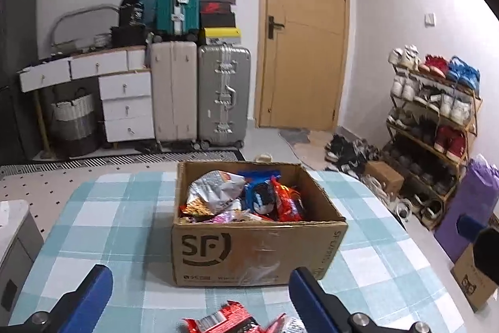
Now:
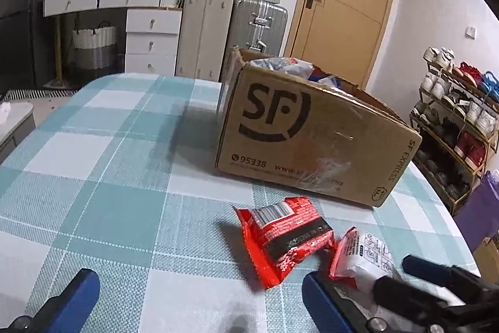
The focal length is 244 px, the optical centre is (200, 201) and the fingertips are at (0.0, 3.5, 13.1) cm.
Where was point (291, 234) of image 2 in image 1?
out of view
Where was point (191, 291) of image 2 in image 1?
out of view
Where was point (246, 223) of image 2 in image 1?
[194, 329]
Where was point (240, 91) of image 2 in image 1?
[175, 240]
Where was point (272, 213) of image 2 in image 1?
[209, 322]
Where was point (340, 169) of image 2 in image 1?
[271, 269]
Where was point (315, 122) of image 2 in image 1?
[239, 247]
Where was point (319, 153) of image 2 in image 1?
[249, 264]
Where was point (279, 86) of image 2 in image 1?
[203, 233]
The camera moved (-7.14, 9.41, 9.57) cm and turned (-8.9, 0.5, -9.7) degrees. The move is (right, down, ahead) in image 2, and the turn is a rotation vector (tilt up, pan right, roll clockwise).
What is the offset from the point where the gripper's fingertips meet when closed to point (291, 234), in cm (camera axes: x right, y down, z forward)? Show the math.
Same point in image 1: out of view, so can't triangulate
Depth ≈ 18.3 cm
Right of the camera ≈ 7.3 cm
Down from the camera ≈ 2.6 cm
From the fingertips = (right, down, depth) - fingertips = (7.3, 2.6, 18.3) - (0.0, 3.5, 13.1) = (7.3, -0.9, 5.2) cm
Between the fingers? no
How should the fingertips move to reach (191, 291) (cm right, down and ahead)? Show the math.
Same point in image 1: out of view, so can't triangulate
Depth ≈ 17.0 cm
Right of the camera ≈ -0.6 cm
Down from the camera ≈ 6.6 cm
From the fingertips = (right, down, depth) - fingertips = (-0.6, 6.6, 17.0) - (0.0, 3.5, 13.1) = (-0.6, 3.1, 3.9) cm
Between the fingers? no
